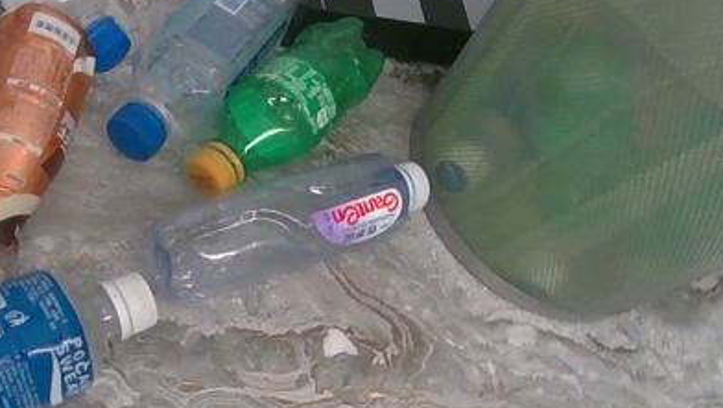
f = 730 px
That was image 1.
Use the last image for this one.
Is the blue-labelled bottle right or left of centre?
left
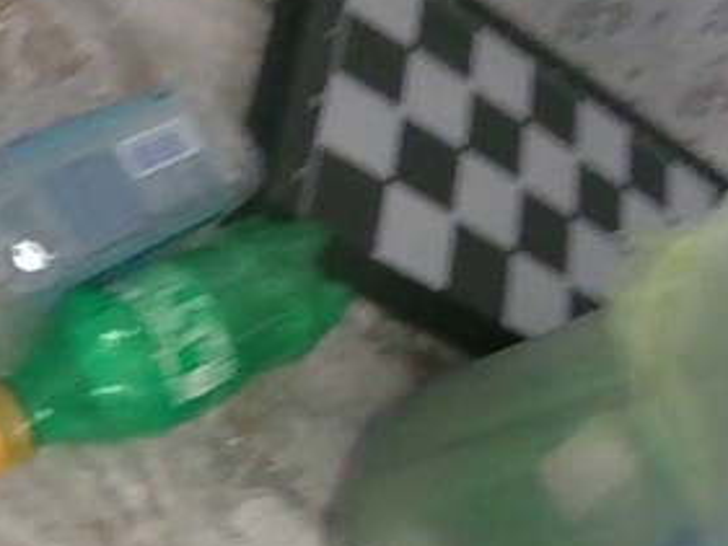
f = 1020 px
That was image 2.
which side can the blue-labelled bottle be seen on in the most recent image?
left
